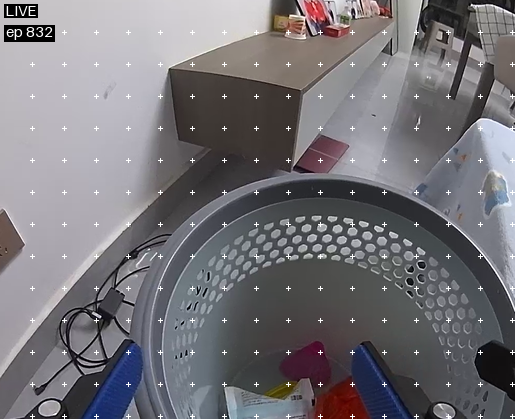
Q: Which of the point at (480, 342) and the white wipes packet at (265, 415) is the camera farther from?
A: The farther one is the white wipes packet at (265, 415).
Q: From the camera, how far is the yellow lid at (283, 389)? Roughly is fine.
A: Somewhere near 0.34 m.
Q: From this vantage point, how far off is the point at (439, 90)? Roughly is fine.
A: Its depth is about 2.09 m.
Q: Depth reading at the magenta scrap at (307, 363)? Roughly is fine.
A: Roughly 0.35 m.
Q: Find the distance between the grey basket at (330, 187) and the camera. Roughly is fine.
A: Roughly 0.26 m from the viewpoint.
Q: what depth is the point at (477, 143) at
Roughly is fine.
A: It's 0.44 m away.
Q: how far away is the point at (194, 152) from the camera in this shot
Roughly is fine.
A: The point at (194, 152) sits about 0.90 m away.
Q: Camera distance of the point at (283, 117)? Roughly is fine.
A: I'd estimate 0.65 m.
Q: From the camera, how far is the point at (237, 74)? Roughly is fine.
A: About 0.65 m from the camera.
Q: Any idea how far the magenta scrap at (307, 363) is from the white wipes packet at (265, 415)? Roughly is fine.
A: About 0.09 m.
